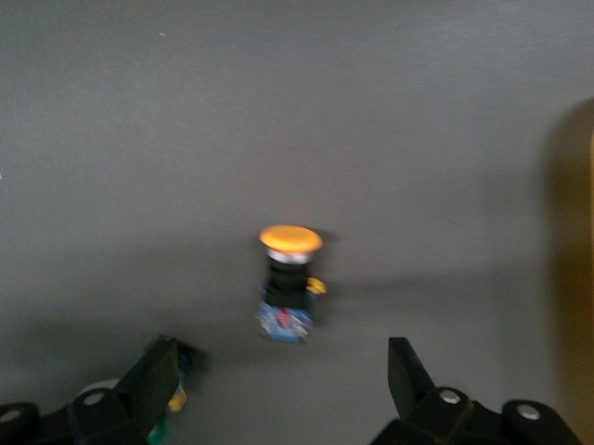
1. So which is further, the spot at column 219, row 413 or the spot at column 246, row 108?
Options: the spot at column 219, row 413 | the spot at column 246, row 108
the spot at column 219, row 413
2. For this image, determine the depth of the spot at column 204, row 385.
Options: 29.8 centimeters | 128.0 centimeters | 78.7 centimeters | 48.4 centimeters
29.8 centimeters
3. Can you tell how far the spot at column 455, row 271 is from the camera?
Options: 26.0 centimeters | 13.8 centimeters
26.0 centimeters
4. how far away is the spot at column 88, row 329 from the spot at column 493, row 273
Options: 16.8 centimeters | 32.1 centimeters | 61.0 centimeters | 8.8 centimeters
32.1 centimeters
